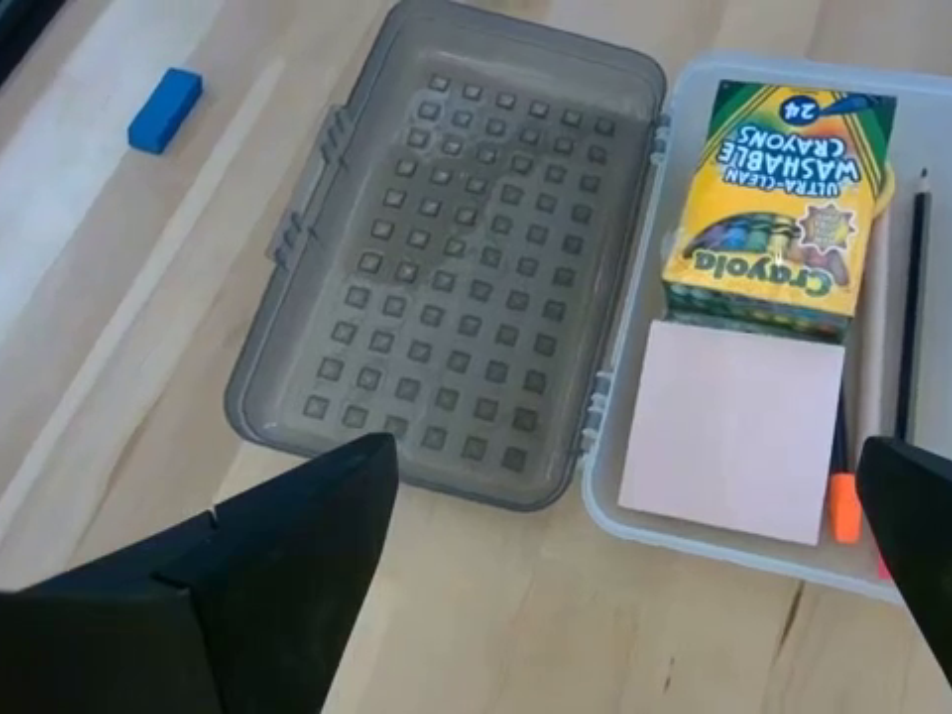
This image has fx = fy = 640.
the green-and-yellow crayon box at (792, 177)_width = 2.8 inches
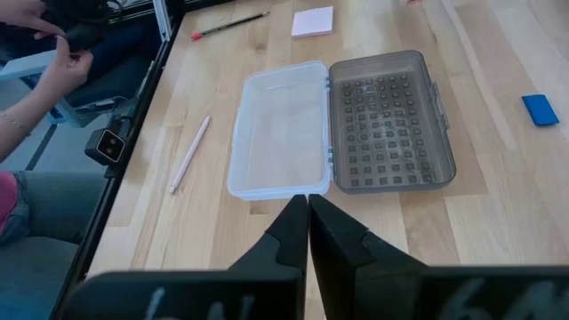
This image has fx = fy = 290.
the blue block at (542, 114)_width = 1.1 inches
